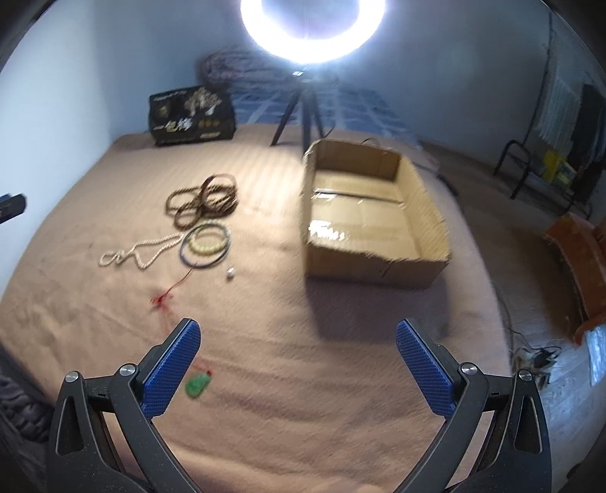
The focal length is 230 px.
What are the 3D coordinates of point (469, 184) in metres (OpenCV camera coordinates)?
(1.068, -0.419, 1.121)

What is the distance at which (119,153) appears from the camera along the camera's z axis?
1.689 feet

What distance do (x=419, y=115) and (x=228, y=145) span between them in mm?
1568

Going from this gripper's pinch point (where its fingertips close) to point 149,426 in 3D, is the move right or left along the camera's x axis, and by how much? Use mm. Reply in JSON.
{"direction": "left", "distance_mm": 41}

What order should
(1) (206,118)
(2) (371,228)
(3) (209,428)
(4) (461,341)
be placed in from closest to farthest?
(3) (209,428) < (4) (461,341) < (2) (371,228) < (1) (206,118)

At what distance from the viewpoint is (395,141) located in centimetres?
58.0

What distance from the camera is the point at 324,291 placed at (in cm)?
26.0

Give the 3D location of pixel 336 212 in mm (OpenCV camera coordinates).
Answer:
(56, -58, 339)

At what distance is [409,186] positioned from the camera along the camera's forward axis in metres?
0.345

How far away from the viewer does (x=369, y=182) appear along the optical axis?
1.310 feet

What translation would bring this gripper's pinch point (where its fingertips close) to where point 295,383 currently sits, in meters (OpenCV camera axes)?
(-0.004, 0.086, 0.065)

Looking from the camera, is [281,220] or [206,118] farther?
[206,118]

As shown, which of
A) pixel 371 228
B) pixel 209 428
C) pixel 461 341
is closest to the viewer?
pixel 209 428

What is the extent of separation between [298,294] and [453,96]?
6.191ft

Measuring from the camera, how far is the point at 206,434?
0.153 metres

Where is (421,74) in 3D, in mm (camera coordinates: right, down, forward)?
(868, -1247, 1110)

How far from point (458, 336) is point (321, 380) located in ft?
0.572

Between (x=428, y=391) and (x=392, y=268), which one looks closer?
(x=428, y=391)

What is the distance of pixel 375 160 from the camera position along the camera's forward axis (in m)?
0.395

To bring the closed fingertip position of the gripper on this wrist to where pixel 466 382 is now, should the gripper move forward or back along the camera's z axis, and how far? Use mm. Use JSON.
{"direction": "back", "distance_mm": 76}

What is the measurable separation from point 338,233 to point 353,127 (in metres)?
0.517

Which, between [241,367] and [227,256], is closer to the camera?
[241,367]

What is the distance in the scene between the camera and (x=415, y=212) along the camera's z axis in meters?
0.318

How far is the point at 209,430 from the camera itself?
0.514 ft

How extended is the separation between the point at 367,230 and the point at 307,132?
0.248 meters

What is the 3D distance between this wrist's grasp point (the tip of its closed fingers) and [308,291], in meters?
0.131

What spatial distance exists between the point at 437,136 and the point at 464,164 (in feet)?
1.029
